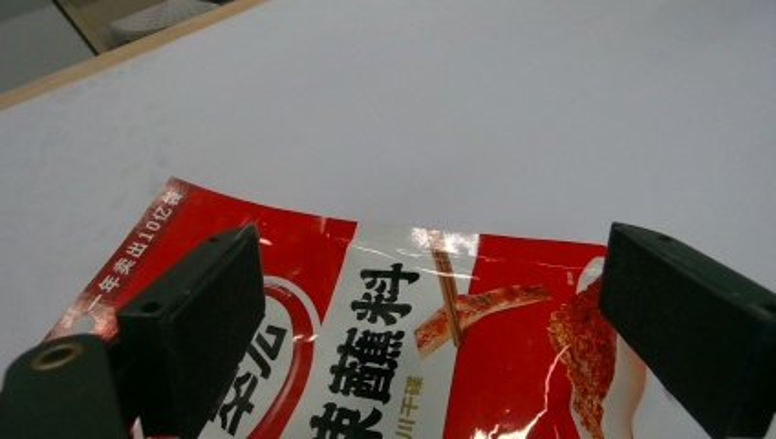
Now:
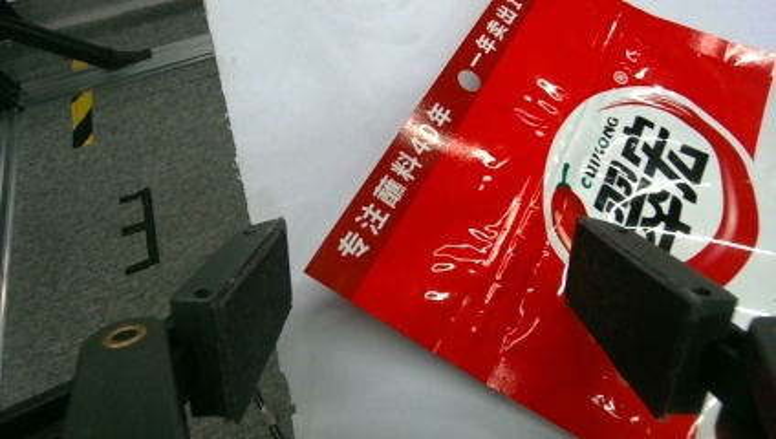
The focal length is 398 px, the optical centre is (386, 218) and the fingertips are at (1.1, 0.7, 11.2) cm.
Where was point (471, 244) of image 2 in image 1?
out of view
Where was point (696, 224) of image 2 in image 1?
[260, 399]
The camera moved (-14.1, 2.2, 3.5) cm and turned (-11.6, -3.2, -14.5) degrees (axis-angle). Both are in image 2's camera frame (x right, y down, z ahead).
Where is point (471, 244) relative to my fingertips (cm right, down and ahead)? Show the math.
In image 1: out of view, so can't triangulate
Depth by eye ≈ 11.3 cm
Right of the camera = (x − centre x) × depth ÷ focal length = (471 − 386) × 11.3 ÷ 398 = 2.4 cm
Down from the camera = (y − centre y) × depth ÷ focal length = (244 − 218) × 11.3 ÷ 398 = 0.7 cm
Offset = (right, down, depth) − fingertips = (2.4, 0.7, 11.3) − (1.1, 0.7, 11.2) = (1.3, 0.0, 0.1) cm
Between the fingers? yes
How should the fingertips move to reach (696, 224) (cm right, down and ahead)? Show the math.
In image 1: (260, 399)
Lens distortion: small
Corrected for the turn = (260, 399) rotated by (11.6, 3.2, 14.5) degrees = (262, 276)
Disparity in x = 262 − 696 = -434 px
Pixels from centre = 262 − 386 = -124 px
Depth = (focal length × move right − pixels from centre × move ahead) ÷ disparity = (398 × (-14.1) − (-124) × 3.5) ÷ (-434) = (-5611.8 − (-434)) ÷ (-434) = -5177.8 ÷ (-434) = 11.9 cm
Right of the camera = (x − centre x) × depth ÷ focal length = (696 − 386) × 11.9 ÷ 398 = 9.3 cm
Down from the camera = (y − centre y) × depth ÷ focal length = (224 − 218) × 11.9 ÷ 398 = 0.2 cm
Offset = (right, down, depth) − fingertips = (9.3, 0.2, 11.9) − (1.1, 0.7, 11.2) = (8.2, -0.5, 0.7) cm
Between the fingers? no
